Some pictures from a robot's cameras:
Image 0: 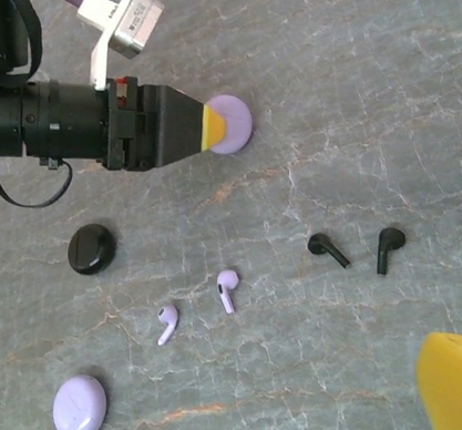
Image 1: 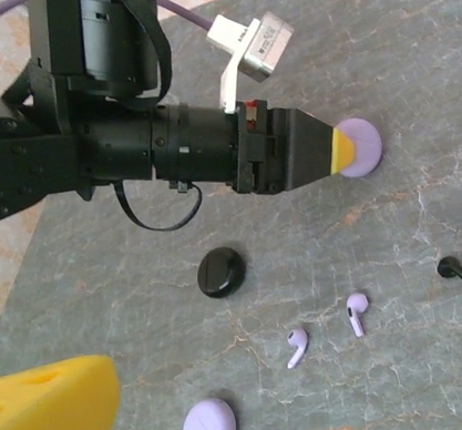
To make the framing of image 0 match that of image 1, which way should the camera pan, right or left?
left
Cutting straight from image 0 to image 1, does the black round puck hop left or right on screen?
right
